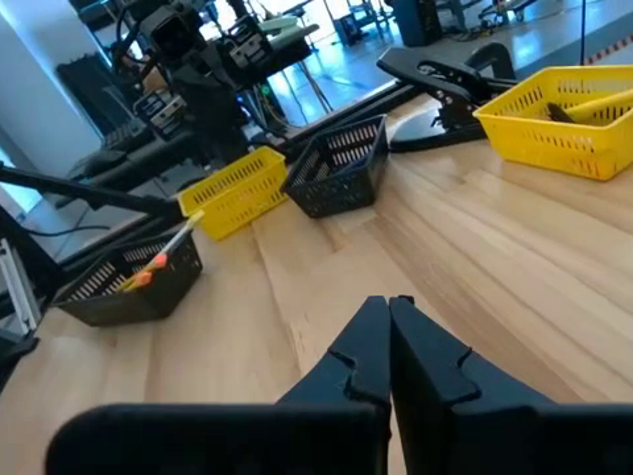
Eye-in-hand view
Query: I need to know: is the spot at <398, 384> nearer the camera than the spot at <239, 381> is? Reply YES or NO.
Result: YES
Query: I need to know: is the spot at <82, 133> nearer the camera than the spot at <429, 205> is? Reply YES or NO.
Result: NO
Query: I need to know: is the spot at <24, 115> nearer the camera than the spot at <485, 182> is? Reply YES or NO.
Result: NO
Query: Tell me if the spot at <551, 238> is nearer to the camera than 0.65 meters. Reply YES or NO.
Result: YES
Query: Work out how far the spot at <429, 205> is from the spot at <398, 384>. Measure in metres.
Result: Approximately 0.373 meters.
Query: what's the real distance the spot at <485, 182> to the spot at <82, 133>
Measure in metres.
Result: That's roughly 5.465 meters.
